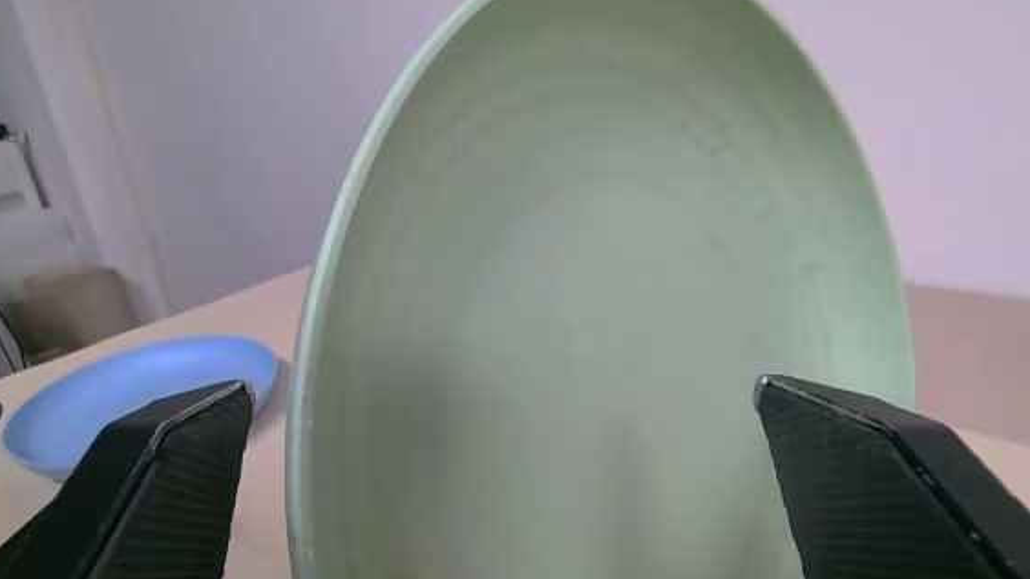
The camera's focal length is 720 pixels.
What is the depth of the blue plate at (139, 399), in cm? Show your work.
Actual size: about 20.2 cm
Edge pixels: (6, 447), (270, 352)
Apparent size = sqrt((270 - 6)^2 + (447 - 352)^2) = 281 px
Depth = focal length * actual size / apparent size = 720 * 20.2 / 281 = 51.8 cm
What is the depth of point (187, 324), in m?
0.73
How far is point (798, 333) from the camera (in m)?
0.19
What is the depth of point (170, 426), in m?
0.08
